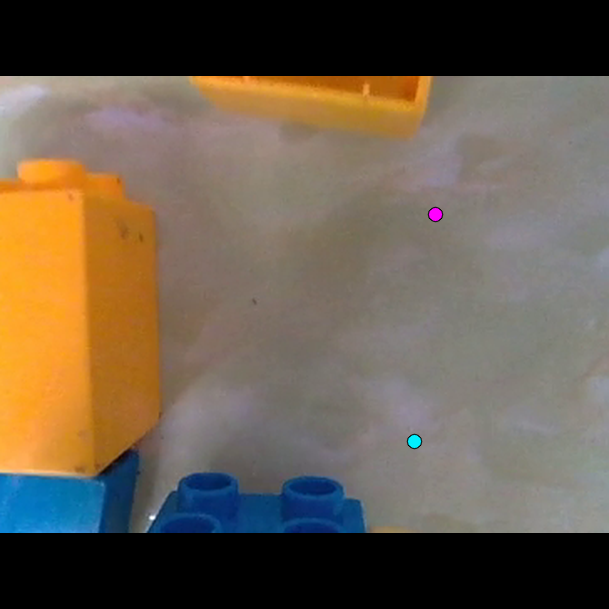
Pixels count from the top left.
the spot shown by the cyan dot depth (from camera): 0.112m.
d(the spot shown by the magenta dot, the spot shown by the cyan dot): 0.038m.
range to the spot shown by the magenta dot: 0.109m.
